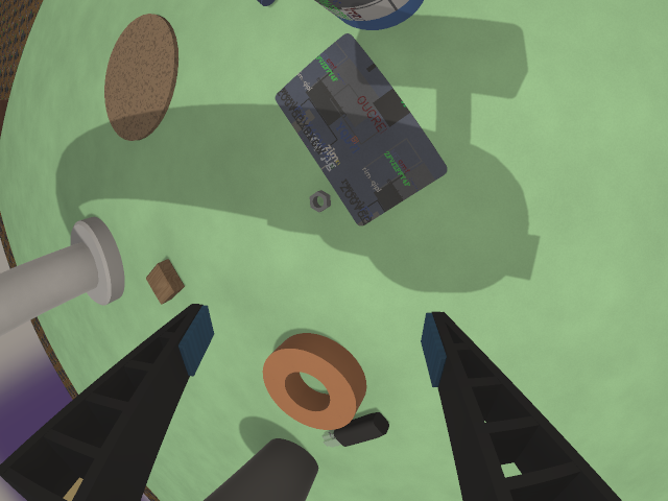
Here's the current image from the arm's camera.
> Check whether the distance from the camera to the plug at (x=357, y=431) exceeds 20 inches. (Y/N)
N
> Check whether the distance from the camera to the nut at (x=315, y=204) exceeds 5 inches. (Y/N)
Y
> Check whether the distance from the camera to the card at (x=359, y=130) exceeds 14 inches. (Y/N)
N
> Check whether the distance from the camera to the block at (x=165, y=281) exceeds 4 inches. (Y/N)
Y
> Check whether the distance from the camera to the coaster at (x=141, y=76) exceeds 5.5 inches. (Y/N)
Y
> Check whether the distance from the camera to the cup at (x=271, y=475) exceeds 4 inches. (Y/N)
Y
